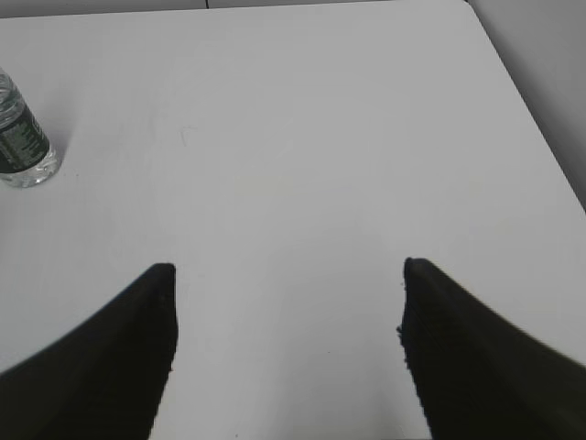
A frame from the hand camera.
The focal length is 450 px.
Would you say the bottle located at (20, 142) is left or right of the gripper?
Hmm, left.
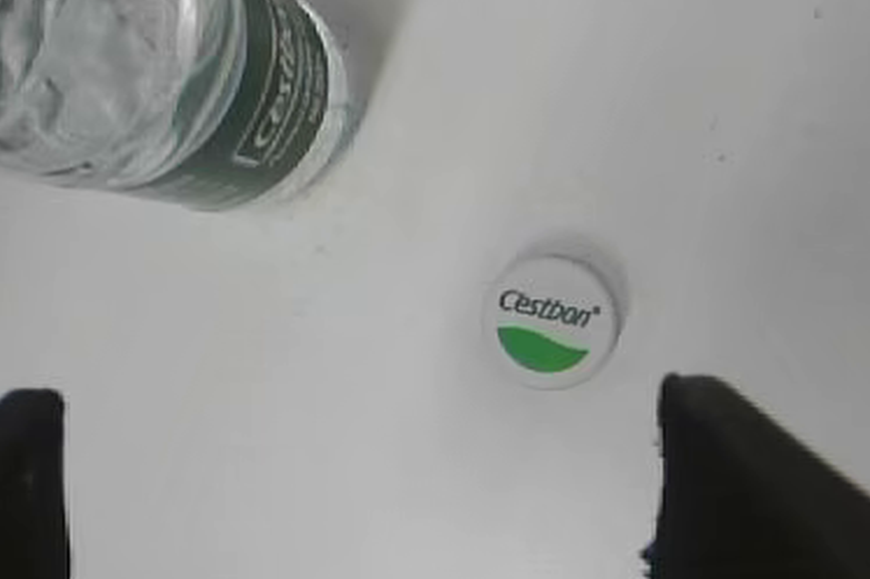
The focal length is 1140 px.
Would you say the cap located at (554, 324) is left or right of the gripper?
Hmm, right.
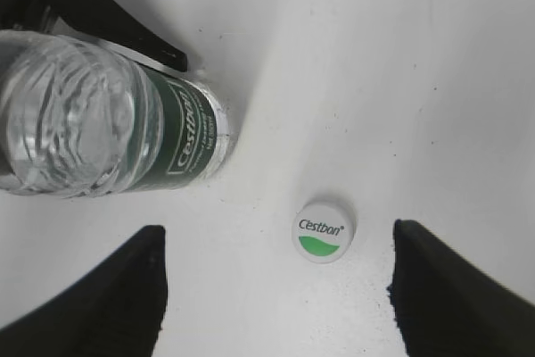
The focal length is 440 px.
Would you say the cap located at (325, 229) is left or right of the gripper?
Hmm, right.
